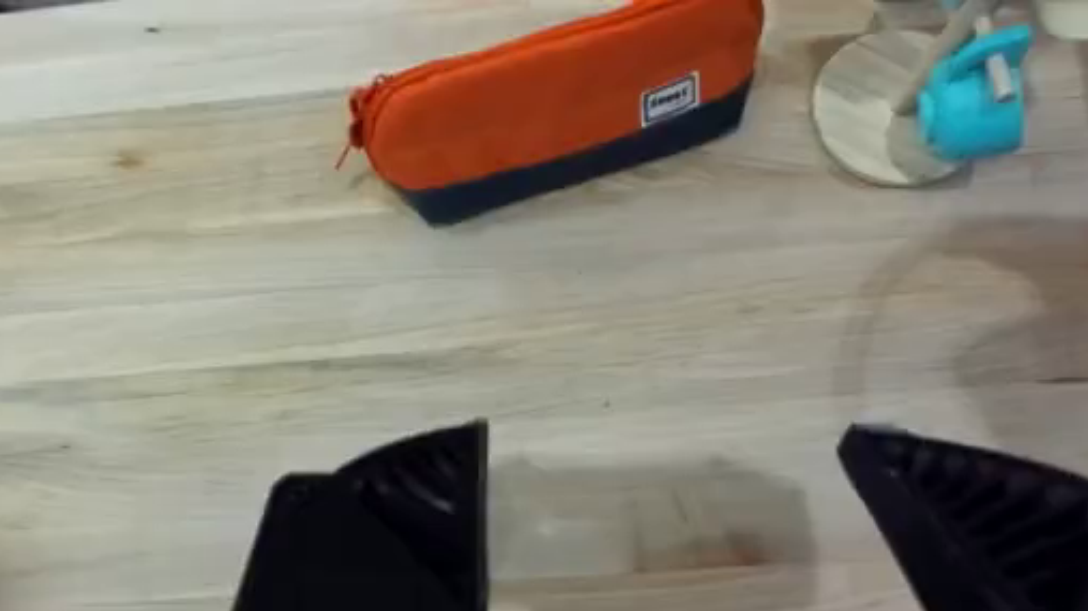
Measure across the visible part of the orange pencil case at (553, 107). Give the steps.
True span ≈ 23.4 cm
Opposite edges: (370, 163), (761, 46)
Apparent span = √((761 − 370)² + (163 − 46)²) = 408 px
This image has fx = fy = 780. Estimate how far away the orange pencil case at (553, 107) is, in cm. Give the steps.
Depth = focal length × true span / apparent span = 780 × 23.4 / 408 = 44.7 cm
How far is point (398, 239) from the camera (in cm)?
49.9
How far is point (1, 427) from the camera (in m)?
0.498
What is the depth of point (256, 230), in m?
0.512
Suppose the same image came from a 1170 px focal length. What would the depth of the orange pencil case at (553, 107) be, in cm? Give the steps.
Depth = focal length × true span / apparent span = 1170 × 23.4 / 408 = 67.1 cm
